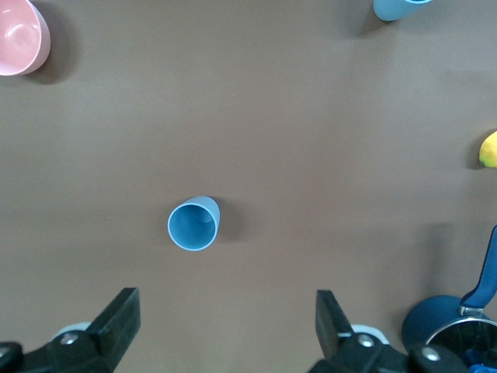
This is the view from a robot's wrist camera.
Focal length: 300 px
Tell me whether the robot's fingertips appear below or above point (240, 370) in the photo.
In the photo, the robot's fingertips are above point (240, 370).
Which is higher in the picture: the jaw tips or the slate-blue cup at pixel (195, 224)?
In the picture, the slate-blue cup at pixel (195, 224) appears higher than the jaw tips.
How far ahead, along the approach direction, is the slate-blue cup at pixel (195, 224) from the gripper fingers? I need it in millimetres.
381 mm along the approach axis.
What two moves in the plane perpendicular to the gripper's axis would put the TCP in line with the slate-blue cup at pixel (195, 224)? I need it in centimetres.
The alignment correction needed for the slate-blue cup at pixel (195, 224) in the tool frame is 8.6 cm left and 5.1 cm down.
